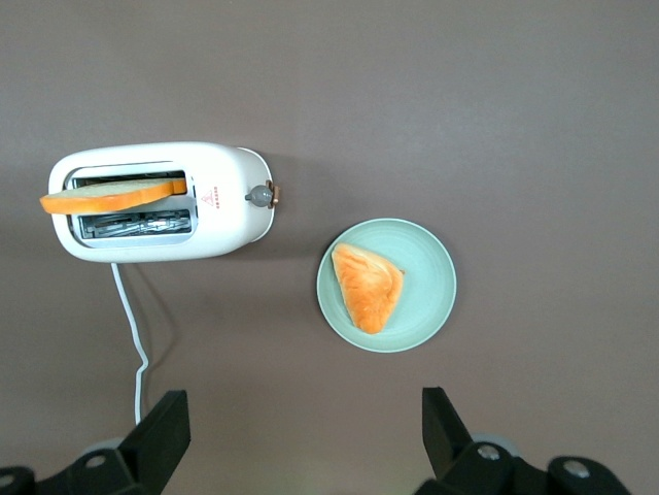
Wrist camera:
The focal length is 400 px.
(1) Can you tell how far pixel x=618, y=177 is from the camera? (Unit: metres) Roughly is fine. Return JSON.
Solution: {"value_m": 0.55}
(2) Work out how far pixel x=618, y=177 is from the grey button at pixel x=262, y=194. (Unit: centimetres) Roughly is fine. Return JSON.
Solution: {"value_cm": 49}
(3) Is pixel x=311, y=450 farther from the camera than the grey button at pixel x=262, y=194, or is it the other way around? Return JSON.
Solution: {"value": "pixel x=311, y=450"}
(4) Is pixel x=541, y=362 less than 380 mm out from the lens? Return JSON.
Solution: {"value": false}
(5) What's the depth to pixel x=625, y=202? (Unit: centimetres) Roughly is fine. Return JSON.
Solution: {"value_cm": 55}
